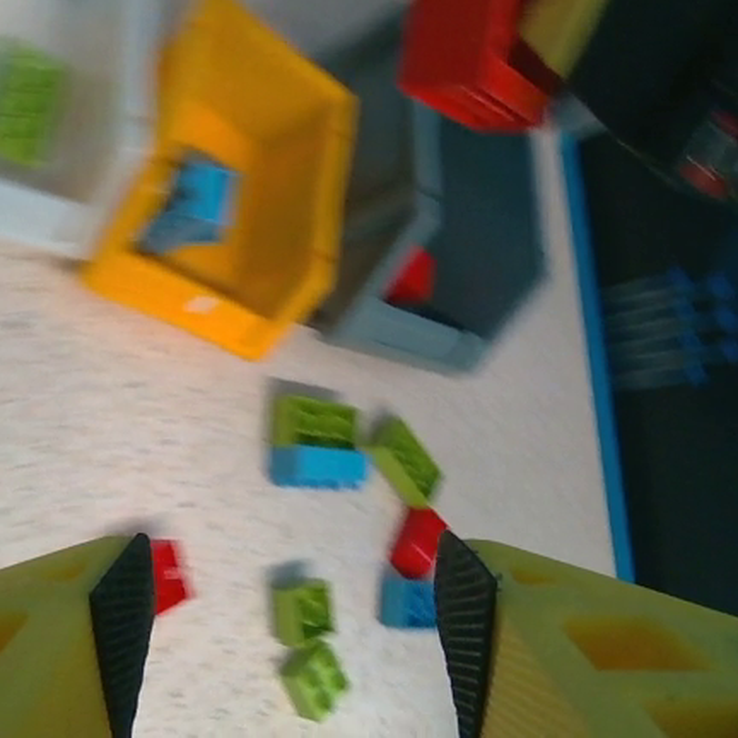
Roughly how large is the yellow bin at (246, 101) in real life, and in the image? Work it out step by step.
True size ≈ 18.1 cm
Edge pixels: (188, 331), (292, 49)
Apparent size = √((292 − 188)² + (331 − 49)²) = 301 px
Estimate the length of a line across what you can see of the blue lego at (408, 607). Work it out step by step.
True size ≈ 3.2 cm
Edge pixels: (408, 579), (408, 627)
Apparent size = 627 − 579 = 48 px
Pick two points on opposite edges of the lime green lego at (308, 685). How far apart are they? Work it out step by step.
True size ≈ 3.5 cm
Edge pixels: (289, 695), (341, 669)
Apparent size = √((341 − 289)² + (695 − 669)²) = 58 px
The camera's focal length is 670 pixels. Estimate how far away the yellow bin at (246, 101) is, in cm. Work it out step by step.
Distance = focal length × true size / apparent size = 670 × 18.1 / 301 = 40.3 cm
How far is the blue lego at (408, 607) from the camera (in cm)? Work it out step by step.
Distance = focal length × true size / apparent size = 670 × 3.2 / 48 = 44.7 cm
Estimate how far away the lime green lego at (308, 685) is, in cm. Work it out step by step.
Distance = focal length × true size / apparent size = 670 × 3.5 / 58 = 40.4 cm
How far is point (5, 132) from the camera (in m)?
0.33
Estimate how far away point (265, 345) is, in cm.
39.2
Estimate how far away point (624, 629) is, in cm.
6.8
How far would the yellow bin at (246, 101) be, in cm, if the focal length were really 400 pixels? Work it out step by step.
Distance = focal length × true size / apparent size = 400 × 18.1 / 301 = 24.1 cm
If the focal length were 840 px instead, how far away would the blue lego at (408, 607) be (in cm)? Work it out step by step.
Distance = focal length × true size / apparent size = 840 × 3.2 / 48 = 56.0 cm
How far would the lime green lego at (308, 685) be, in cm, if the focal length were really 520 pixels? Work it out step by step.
Distance = focal length × true size / apparent size = 520 × 3.5 / 58 = 31.4 cm
